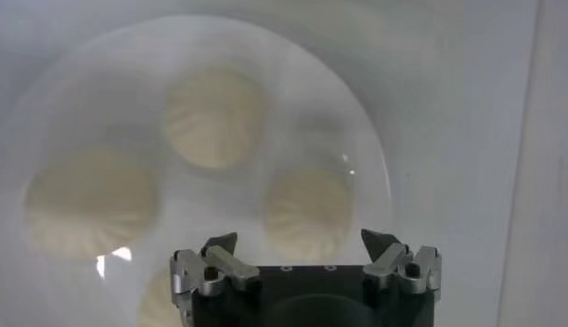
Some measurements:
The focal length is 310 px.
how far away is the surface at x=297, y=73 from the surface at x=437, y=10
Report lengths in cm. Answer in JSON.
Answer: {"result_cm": 18}
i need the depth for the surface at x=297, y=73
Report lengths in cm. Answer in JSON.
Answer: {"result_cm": 26}
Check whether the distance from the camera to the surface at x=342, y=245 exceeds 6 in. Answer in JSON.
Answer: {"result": true}
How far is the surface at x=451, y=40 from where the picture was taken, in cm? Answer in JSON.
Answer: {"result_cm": 33}
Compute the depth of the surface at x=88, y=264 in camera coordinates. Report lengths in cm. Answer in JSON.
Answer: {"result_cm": 23}
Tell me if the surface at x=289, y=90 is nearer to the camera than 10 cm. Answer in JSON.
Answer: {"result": false}
